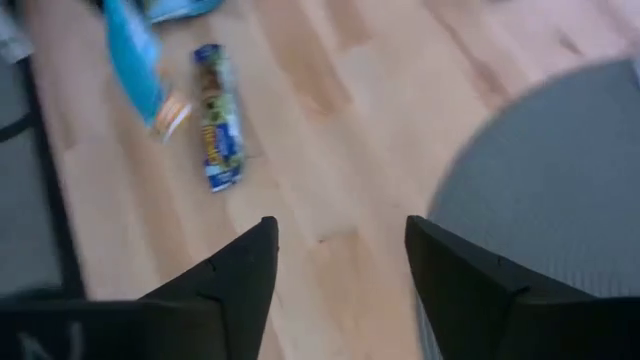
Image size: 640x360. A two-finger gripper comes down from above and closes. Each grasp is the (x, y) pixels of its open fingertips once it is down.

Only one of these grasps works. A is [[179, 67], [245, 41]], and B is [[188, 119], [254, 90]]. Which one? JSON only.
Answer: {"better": "B", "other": "off_balance"}

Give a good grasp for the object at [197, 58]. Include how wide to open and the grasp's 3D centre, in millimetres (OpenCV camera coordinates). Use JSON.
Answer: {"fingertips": [[196, 120], [249, 107]], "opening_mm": 49, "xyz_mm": [-85, -58, 288]}

